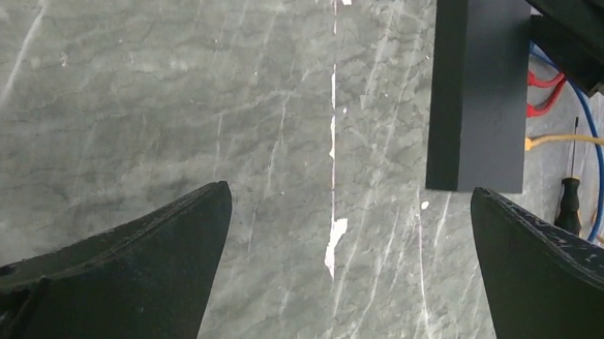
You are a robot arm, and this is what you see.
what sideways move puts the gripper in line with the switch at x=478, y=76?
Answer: Right 8.0 cm
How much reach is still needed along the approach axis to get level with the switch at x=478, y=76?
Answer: 14.6 cm
